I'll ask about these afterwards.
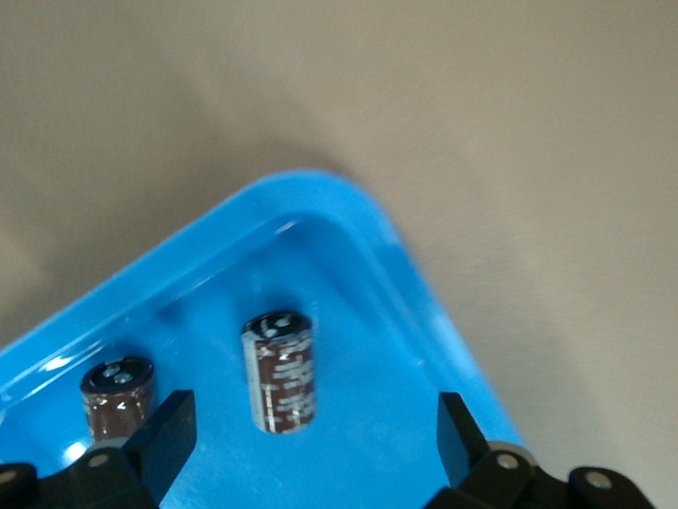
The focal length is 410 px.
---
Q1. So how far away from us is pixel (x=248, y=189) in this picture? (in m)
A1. 0.145 m.

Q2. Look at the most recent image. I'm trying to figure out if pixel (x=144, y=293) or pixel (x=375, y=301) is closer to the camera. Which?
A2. Pixel (x=144, y=293).

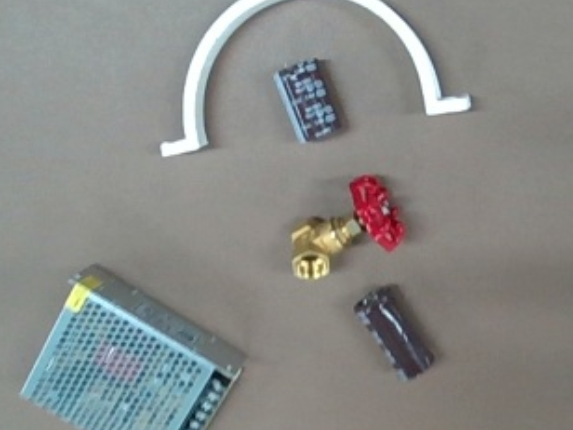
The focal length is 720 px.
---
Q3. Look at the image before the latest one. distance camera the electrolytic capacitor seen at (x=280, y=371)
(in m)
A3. 0.171 m.

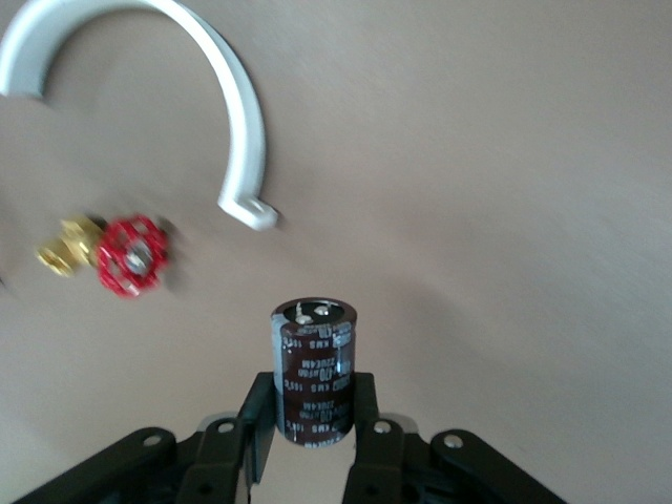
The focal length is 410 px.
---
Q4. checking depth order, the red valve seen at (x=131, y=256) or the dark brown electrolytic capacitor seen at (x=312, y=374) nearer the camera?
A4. The dark brown electrolytic capacitor.

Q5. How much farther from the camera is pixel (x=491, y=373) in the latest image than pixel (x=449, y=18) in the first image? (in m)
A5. 0.106 m.

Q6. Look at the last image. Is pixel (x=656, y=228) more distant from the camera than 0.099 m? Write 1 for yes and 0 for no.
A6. 1

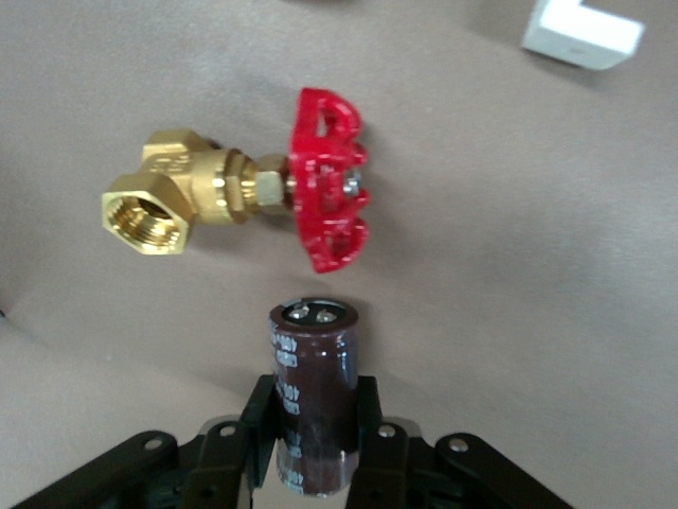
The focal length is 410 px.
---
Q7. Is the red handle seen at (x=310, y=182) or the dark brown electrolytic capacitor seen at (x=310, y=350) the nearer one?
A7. The red handle.

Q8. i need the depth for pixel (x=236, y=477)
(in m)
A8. 0.090 m.

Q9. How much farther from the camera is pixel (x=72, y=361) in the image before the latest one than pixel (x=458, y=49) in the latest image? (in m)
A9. 0.198 m.

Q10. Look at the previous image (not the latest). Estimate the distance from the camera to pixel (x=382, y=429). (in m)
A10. 0.117 m.

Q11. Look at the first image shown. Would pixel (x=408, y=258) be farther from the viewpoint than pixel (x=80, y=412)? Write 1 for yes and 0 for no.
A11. 0

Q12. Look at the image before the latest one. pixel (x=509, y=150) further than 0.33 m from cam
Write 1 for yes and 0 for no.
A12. 0

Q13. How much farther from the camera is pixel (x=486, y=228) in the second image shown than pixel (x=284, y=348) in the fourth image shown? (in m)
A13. 0.348 m.

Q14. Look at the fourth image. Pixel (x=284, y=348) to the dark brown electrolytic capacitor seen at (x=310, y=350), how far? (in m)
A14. 0.009 m.

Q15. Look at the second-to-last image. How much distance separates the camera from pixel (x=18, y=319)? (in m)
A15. 0.326 m.

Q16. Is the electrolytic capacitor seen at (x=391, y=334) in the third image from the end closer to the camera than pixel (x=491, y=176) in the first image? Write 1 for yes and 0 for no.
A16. 0

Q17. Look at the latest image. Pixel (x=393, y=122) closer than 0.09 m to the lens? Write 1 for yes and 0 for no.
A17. 0

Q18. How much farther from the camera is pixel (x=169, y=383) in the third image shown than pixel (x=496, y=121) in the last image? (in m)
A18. 0.180 m.

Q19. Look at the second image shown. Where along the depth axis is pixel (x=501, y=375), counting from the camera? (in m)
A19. 0.497 m.

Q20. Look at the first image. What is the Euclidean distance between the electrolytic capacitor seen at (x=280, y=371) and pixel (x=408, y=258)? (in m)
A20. 0.071 m.

